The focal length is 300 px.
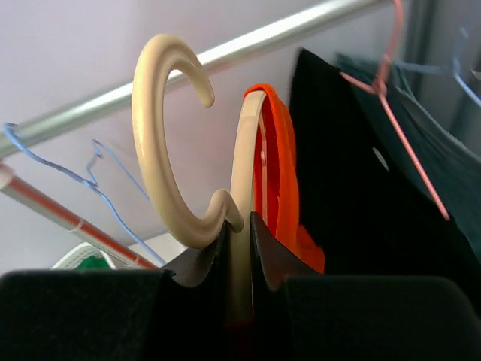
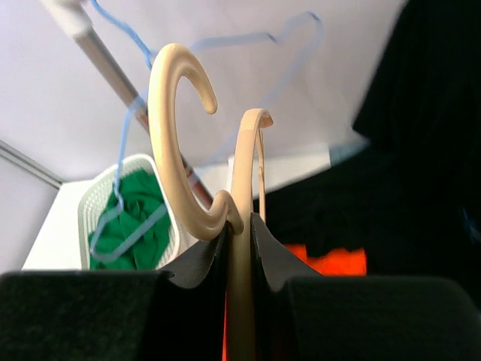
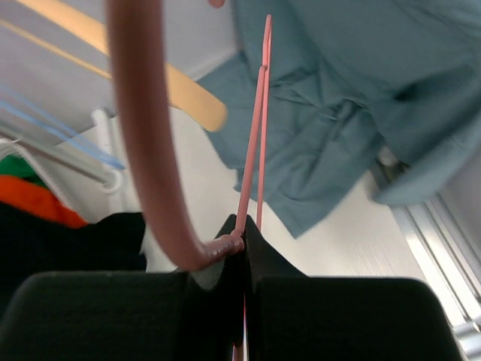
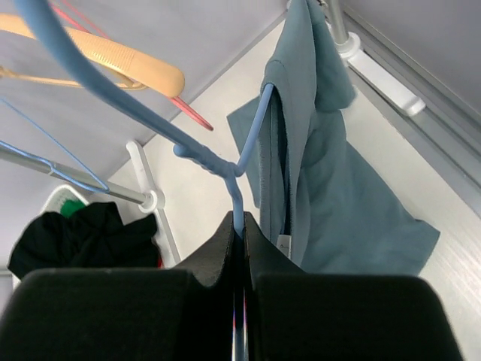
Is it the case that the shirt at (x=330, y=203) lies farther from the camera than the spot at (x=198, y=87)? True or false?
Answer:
False.
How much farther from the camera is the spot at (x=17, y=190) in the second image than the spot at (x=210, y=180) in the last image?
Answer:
23.0 cm.
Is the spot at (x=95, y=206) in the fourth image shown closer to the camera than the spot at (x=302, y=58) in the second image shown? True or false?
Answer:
False.
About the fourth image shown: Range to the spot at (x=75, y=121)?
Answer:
About 63.6 cm.
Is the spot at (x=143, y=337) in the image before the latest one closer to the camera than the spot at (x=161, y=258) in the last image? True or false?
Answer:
True.
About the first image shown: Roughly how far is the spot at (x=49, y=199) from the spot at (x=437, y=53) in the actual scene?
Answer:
About 52.8 cm.
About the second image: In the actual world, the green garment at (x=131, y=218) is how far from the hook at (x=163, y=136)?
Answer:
About 63.9 cm.
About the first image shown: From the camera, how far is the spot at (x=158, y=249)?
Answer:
About 75.1 cm.
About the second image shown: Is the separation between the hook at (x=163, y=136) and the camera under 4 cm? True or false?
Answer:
False.
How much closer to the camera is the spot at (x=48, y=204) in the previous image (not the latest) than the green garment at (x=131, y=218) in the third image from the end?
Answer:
11.0 cm.
